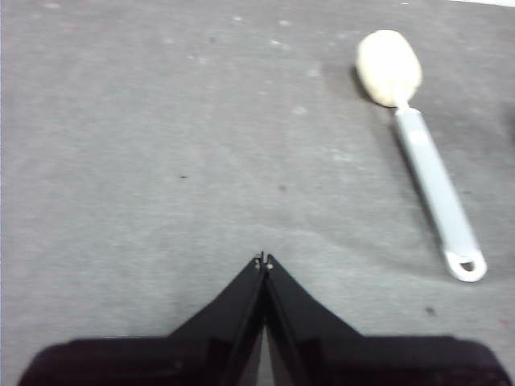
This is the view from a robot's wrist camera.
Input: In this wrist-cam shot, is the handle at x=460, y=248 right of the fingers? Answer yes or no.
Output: yes
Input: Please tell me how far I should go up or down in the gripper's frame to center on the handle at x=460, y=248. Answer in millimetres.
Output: down 41mm
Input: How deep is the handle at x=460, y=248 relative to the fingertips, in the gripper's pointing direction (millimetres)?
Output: 88mm
